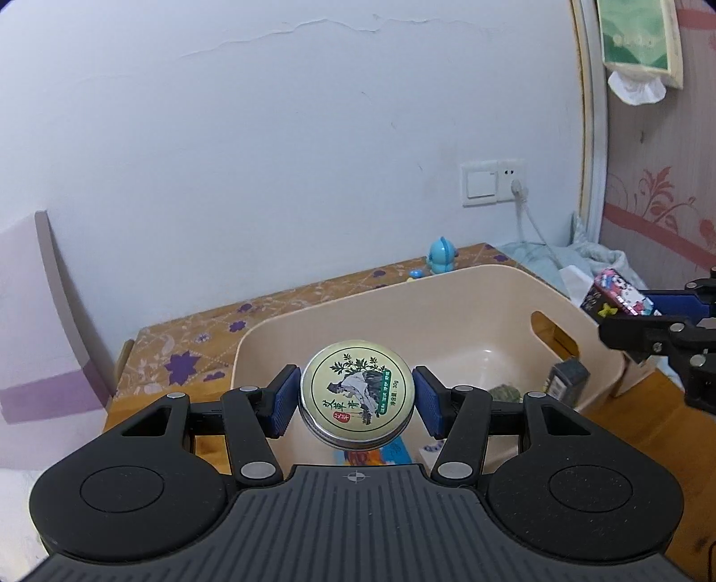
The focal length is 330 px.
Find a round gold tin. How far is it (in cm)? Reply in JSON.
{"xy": [357, 393], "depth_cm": 12.8}
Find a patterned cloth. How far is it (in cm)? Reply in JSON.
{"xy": [179, 353], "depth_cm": 47.2}
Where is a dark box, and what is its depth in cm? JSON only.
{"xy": [566, 378], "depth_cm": 20.2}
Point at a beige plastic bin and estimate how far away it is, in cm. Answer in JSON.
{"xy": [447, 296], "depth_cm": 35.4}
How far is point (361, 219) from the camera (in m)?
0.589
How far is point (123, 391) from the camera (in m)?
0.403
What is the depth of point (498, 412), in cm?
9.2
